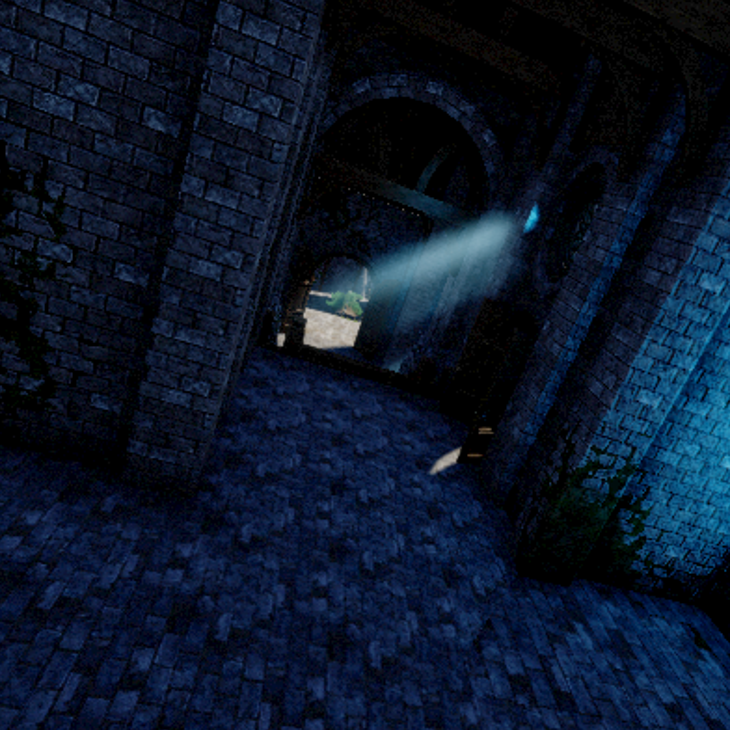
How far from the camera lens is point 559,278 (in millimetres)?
10625

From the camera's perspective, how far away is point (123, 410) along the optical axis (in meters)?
7.16

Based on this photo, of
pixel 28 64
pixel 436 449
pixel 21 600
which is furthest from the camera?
pixel 436 449

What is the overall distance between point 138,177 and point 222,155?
959mm

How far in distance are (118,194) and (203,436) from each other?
2664 mm

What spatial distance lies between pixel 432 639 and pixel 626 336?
14.0ft

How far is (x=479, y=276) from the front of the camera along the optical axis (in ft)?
49.7

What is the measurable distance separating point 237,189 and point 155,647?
4.30 metres

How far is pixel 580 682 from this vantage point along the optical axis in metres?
6.25

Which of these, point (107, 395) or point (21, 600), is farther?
point (107, 395)

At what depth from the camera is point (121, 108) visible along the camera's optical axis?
20.2 feet

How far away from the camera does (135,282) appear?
21.9 ft

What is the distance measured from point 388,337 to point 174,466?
18.7 meters

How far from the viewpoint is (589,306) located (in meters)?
8.60

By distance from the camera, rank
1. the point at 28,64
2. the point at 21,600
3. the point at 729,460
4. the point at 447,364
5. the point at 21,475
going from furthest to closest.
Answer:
the point at 447,364 > the point at 729,460 > the point at 21,475 > the point at 28,64 > the point at 21,600

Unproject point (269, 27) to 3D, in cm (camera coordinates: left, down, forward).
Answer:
(82, -298, 570)

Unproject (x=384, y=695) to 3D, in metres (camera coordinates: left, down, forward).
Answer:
(-0.19, 3.09, 5.30)

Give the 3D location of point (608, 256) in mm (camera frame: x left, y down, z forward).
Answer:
(-3479, -1523, 8369)

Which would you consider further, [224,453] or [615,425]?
[224,453]

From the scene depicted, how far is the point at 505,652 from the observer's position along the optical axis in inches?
250

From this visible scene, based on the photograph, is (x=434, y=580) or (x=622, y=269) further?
(x=622, y=269)

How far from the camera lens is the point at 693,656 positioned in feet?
24.2

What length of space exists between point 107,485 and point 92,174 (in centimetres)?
335
